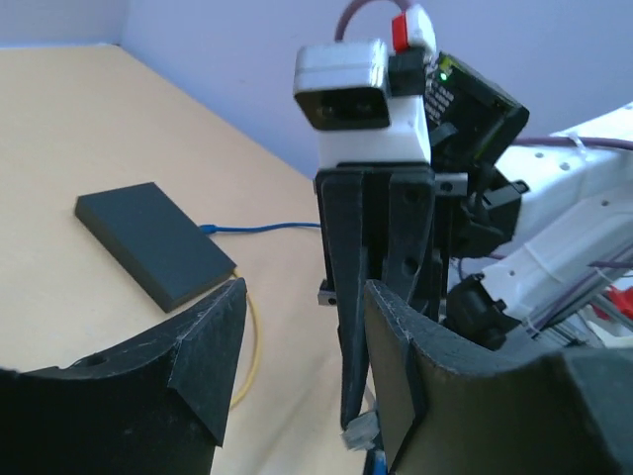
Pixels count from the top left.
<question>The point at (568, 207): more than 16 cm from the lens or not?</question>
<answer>yep</answer>
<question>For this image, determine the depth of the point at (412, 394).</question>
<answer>Approximately 6.7 cm.</answer>
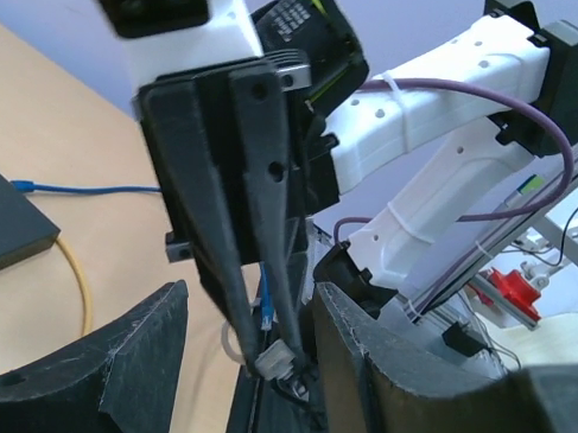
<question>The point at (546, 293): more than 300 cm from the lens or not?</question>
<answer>nope</answer>
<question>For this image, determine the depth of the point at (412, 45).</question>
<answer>Approximately 71.1 cm.</answer>
